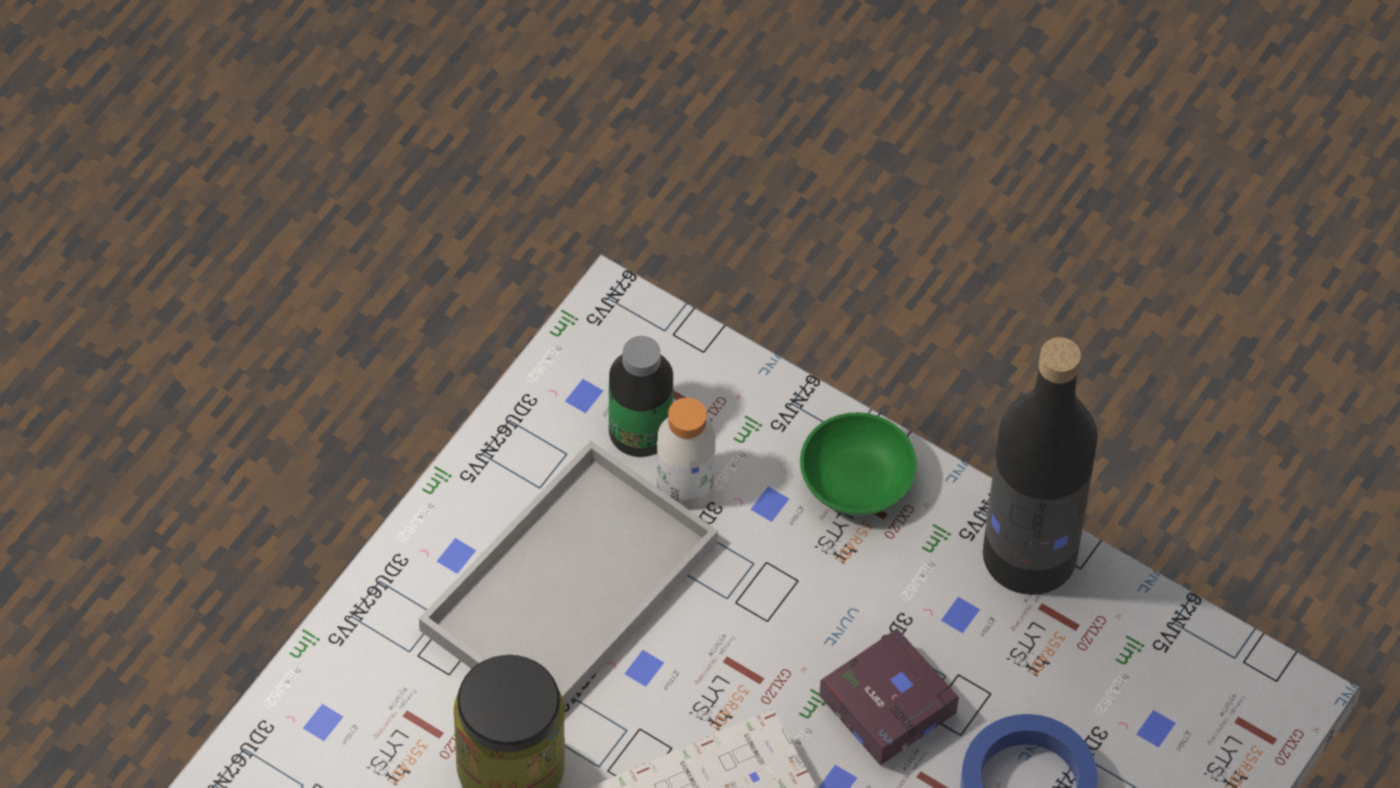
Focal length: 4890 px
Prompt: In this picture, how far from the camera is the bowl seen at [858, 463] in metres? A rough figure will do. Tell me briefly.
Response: The depth of the bowl seen at [858, 463] is 3.9 meters.

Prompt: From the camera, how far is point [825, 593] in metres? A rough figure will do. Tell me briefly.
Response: The photo places point [825, 593] at a depth of 3.9 meters.

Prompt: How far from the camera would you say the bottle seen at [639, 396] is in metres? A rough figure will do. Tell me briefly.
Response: The bottle seen at [639, 396] sits 3.9 meters from the camera.

